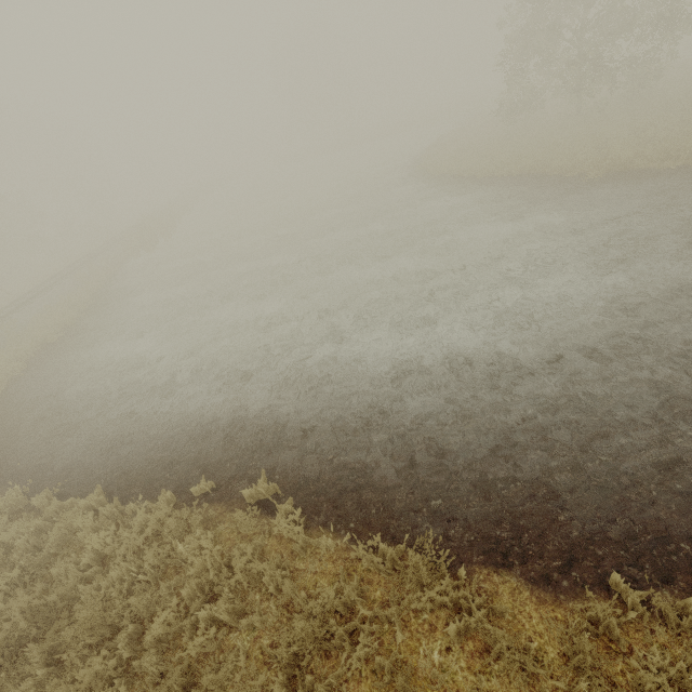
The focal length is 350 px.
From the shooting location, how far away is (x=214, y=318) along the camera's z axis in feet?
43.1

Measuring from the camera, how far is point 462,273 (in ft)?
35.2

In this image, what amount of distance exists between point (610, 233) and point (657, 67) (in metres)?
17.9

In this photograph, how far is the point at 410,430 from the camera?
6.30 metres

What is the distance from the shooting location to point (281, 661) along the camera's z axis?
12.5 ft

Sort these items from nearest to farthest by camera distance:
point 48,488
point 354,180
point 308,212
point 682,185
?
point 48,488, point 682,185, point 308,212, point 354,180

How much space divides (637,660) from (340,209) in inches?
865

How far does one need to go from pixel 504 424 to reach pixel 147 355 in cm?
1150

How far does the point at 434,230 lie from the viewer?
14227mm

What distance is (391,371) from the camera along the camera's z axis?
7.83 m

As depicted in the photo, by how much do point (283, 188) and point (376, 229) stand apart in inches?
964

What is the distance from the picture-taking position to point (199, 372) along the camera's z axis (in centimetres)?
1014

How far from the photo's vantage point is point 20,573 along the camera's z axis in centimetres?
548

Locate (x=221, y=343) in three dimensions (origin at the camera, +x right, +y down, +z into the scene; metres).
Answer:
(-4.08, -0.09, 11.31)

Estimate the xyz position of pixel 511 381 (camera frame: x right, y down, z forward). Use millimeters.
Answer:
(3176, 672, 6621)

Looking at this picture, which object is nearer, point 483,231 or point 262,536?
point 262,536

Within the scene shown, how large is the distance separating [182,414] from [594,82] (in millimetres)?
25412

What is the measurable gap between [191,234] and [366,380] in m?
27.2

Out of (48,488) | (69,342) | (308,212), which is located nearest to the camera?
(48,488)

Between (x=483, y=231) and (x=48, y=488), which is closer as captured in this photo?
(x=48, y=488)

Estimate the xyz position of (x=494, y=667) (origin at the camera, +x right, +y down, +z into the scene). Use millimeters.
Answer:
(1517, 3283, 3531)

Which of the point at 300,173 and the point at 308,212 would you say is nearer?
the point at 308,212
